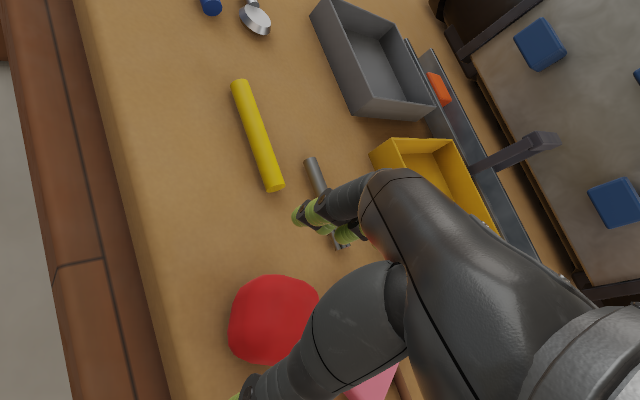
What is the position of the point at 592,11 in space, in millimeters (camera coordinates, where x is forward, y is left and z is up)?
(647, -521, 360)

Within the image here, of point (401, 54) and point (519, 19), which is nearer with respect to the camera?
point (401, 54)

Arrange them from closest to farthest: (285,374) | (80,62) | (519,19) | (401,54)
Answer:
(285,374) → (80,62) → (401,54) → (519,19)

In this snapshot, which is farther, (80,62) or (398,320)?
(80,62)

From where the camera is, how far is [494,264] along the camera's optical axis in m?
0.080

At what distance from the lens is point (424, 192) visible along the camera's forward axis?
0.385 feet

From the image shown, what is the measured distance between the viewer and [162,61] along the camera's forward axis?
1.048ft

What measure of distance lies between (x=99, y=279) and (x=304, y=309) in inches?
6.42

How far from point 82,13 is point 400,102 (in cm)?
38.7

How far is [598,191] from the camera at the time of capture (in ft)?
2.048

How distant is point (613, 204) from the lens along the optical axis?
61.1cm

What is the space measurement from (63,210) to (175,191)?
0.086m

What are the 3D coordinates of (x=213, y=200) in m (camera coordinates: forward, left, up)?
(0.294, 0.093, 0.000)

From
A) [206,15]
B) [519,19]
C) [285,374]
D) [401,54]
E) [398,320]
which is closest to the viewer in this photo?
[398,320]

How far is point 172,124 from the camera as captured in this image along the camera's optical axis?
0.299 meters

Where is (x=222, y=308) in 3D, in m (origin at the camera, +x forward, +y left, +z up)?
(0.262, 0.075, -0.084)

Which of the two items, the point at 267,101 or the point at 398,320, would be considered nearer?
the point at 398,320

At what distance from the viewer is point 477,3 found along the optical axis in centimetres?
80.8

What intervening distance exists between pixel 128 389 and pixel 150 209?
132 mm

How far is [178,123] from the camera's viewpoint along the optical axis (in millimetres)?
303

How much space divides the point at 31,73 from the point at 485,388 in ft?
1.274

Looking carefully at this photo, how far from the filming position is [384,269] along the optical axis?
0.100 meters

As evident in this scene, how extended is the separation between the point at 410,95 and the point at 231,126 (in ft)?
1.254
